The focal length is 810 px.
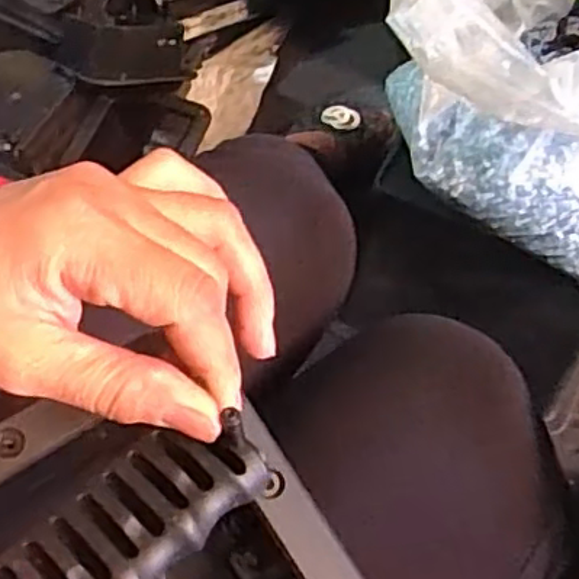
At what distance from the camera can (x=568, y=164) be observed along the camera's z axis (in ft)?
1.780

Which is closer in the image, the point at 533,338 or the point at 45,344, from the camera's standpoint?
the point at 45,344

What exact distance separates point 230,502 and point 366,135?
2.342ft

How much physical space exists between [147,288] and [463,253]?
19.72 inches

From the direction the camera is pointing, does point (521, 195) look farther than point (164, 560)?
Yes

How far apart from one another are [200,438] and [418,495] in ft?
0.475

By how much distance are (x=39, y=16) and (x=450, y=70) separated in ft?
1.909

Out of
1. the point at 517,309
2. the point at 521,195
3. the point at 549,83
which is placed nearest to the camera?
the point at 549,83

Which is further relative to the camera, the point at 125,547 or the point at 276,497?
the point at 276,497

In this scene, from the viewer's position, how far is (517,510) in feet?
1.186

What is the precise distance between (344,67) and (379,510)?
76.2 cm

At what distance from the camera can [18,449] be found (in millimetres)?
266

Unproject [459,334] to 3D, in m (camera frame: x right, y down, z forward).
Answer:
(0.085, 0.022, 0.412)

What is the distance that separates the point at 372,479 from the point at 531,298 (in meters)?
0.366

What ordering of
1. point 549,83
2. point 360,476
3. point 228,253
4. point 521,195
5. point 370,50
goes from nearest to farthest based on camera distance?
point 228,253
point 360,476
point 549,83
point 521,195
point 370,50

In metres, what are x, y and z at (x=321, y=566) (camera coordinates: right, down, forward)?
(0.010, 0.093, 0.276)

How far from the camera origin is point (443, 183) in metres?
0.564

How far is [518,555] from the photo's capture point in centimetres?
35.8

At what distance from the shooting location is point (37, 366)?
0.772 ft

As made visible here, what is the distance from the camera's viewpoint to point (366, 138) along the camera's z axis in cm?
90.9

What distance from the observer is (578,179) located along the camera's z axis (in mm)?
544

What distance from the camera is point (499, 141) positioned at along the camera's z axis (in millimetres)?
548

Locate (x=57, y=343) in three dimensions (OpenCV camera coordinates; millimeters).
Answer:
(-69, 16, 238)
